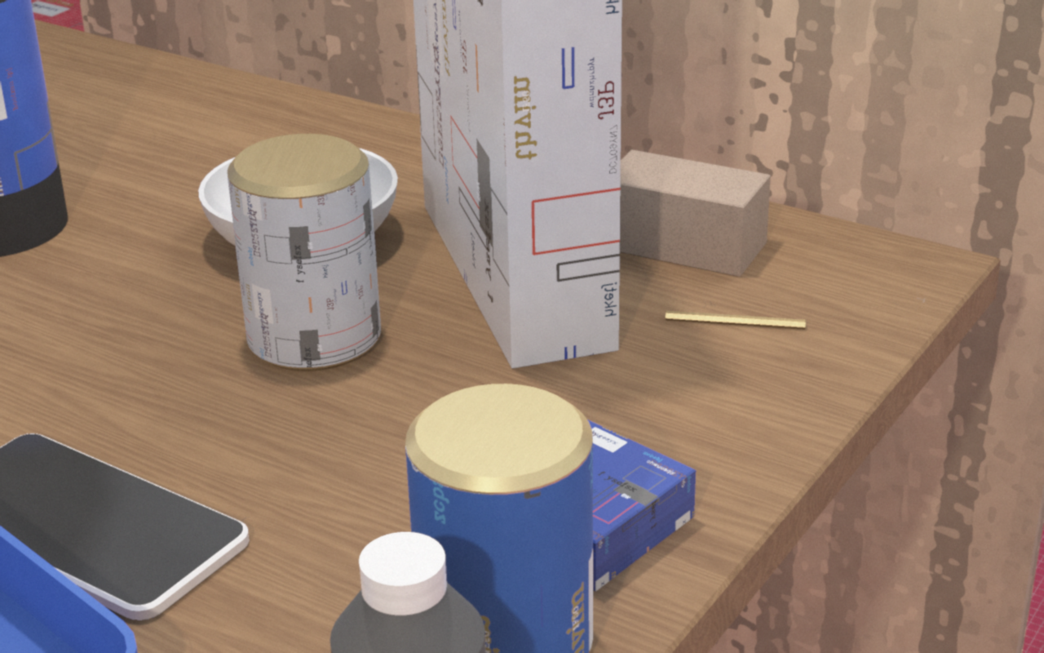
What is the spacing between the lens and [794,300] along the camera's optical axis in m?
0.977

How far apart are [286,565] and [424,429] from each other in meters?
0.142

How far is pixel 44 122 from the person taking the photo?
103.6cm

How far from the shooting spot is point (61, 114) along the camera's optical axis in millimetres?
1232

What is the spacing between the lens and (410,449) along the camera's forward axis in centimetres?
66.6

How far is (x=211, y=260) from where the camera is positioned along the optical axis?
3.390 ft

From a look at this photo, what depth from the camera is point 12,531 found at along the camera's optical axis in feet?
2.591

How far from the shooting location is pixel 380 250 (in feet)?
3.414

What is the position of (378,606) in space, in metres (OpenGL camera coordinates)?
(-0.050, -0.097, -0.593)

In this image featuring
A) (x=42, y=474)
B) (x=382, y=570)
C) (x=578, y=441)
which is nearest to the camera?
(x=382, y=570)

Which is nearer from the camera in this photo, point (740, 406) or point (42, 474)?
point (42, 474)

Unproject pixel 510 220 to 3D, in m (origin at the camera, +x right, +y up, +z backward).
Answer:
(-0.006, 0.054, -0.874)

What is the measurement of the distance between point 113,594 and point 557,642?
203 millimetres

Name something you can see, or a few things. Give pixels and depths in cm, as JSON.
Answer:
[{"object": "box", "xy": [692, 212], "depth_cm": 99.5}, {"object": "can", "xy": [510, 511], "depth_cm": 64.7}]

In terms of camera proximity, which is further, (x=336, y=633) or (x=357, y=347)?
(x=357, y=347)

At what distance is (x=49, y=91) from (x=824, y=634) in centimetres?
76.3

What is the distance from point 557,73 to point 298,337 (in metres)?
0.200

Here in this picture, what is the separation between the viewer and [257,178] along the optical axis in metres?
0.875
